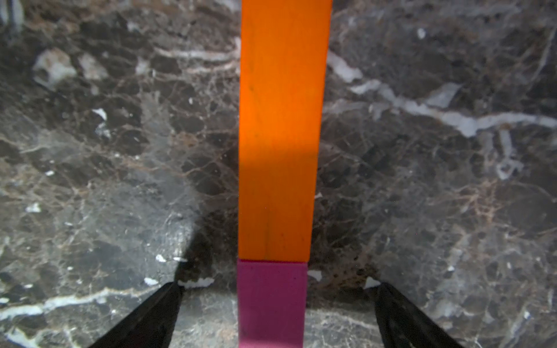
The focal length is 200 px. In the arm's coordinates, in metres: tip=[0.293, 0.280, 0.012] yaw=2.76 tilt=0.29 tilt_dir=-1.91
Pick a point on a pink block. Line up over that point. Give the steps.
Pink block: at (271, 283)
Where the gripper would land: (277, 290)
Gap right in the image ≈ -0.002 m
Gap up in the image ≈ 0.013 m
Image right, in the arm's axes = (cos(yaw), sin(yaw)) = (cos(2.76), sin(2.76)) = (-0.928, 0.372)
Image up, in the arm's axes = (-sin(yaw), cos(yaw)) = (-0.372, -0.928)
Move = gap right × image right + gap up × image up = -0.002 × (-0.928, 0.372) + 0.013 × (-0.372, -0.928) = (-0.003, -0.013) m
Target = tip + move = (0.293, 0.280) + (-0.003, -0.013) = (0.290, 0.267) m
Distance to move = √((-0.003)² + (-0.013)²) = 0.013 m
Lined up already (within 0.02 m)? 0.013 < 0.02, so yes
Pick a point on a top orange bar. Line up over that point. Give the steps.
Top orange bar: at (285, 27)
Where the gripper would land: (277, 290)
Gap right in the image ≈ 0.003 m
Gap up in the image ≈ 0.100 m
Image right, in the arm's axes = (cos(yaw), sin(yaw)) = (cos(2.76), sin(2.76)) = (-0.928, 0.372)
Image up, in the arm's axes = (-sin(yaw), cos(yaw)) = (-0.372, -0.928)
Move = gap right × image right + gap up × image up = 0.003 × (-0.928, 0.372) + 0.100 × (-0.372, -0.928) = (-0.040, -0.092) m
Target = tip + move = (0.293, 0.280) + (-0.040, -0.092) = (0.253, 0.188) m
Distance to move = √((-0.040)² + (-0.092)²) = 0.100 m
Lined up already (within 0.02 m)? 0.100 ≥ 0.02, so no
